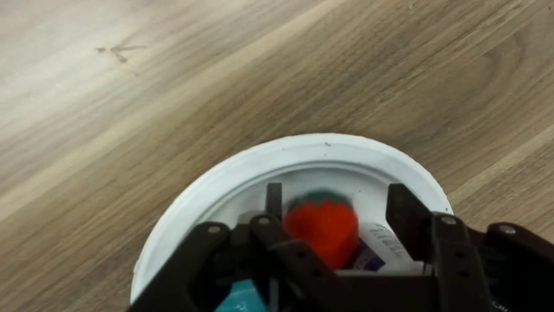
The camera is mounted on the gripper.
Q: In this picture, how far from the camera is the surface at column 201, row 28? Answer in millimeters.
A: 175
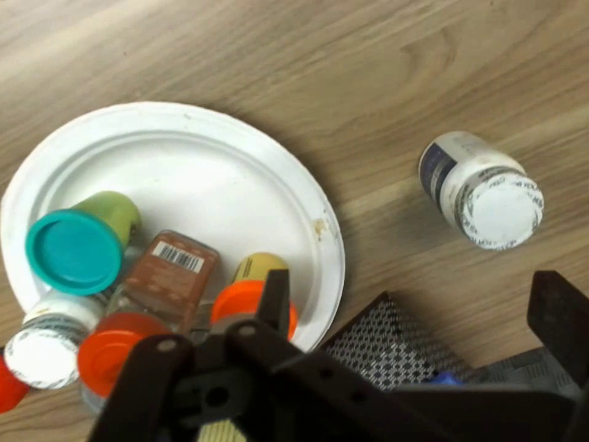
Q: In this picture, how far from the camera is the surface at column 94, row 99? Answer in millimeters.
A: 281
